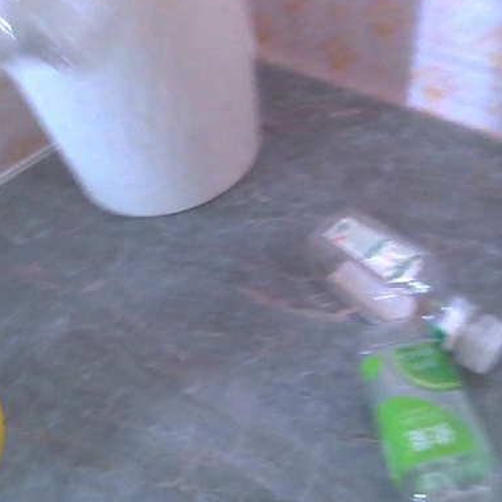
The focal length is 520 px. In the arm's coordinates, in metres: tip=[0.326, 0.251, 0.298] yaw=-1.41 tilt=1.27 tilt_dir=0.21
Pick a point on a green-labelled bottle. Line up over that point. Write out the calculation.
Green-labelled bottle: pixel (419, 422)
Spot straight below the gripper: below the picture
Offset right in the picture ≈ 0.063 m
Offset up in the picture ≈ 0.093 m
Picture right, in the arm's axes = (cos(yaw), sin(yaw)) = (cos(-1.41), sin(-1.41)) = (0.160, -0.987)
Picture up, in the arm's axes = (-sin(yaw), cos(yaw)) = (0.987, 0.160)
Move = offset right * picture right + offset up * picture up = 0.063 * (0.160, -0.987) + 0.093 * (0.987, 0.160) = (0.102, -0.047) m
New position = tip + move = (0.326, 0.251) + (0.102, -0.047) = (0.428, 0.204) m
Distance to move = sqrt(0.102^2 + (-0.047)^2) = 0.112 m
Lined up to begin with (within 0.02 m)? 0.112 >= 0.02, so no
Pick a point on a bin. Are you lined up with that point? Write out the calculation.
Bin: pixel (159, 124)
Spot straight below the gripper: below the picture
Offset right in the picture ≈ -0.117 m
Offset up in the picture ≈ 0.360 m
Picture right, in the arm's axes = (cos(yaw), sin(yaw)) = (cos(-1.41), sin(-1.41)) = (0.160, -0.987)
Picture up, in the arm's axes = (-sin(yaw), cos(yaw)) = (0.987, 0.160)
Move = offset right * picture right + offset up * picture up = -0.117 * (0.160, -0.987) + 0.360 * (0.987, 0.160) = (0.337, 0.173) m
New position = tip + move = (0.326, 0.251) + (0.337, 0.173) = (0.663, 0.424) m
Distance to move = sqrt(0.337^2 + 0.173^2) = 0.379 m
Lined up (within 0.02 m)? 0.379 >= 0.02, so no
